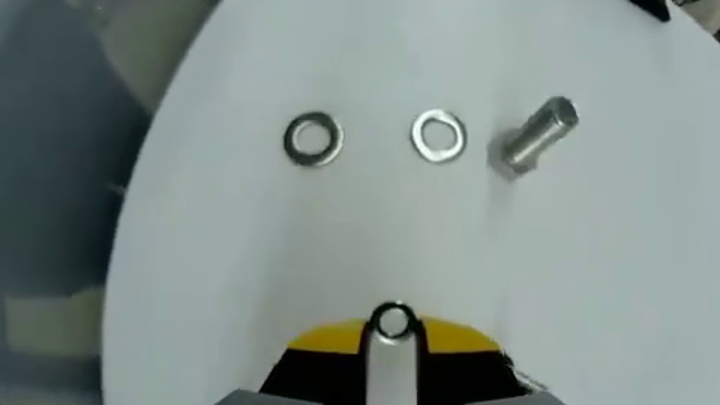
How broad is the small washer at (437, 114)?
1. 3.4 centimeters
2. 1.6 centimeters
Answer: 1.
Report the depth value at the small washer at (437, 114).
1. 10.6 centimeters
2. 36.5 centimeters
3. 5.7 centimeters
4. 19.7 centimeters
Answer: 4.
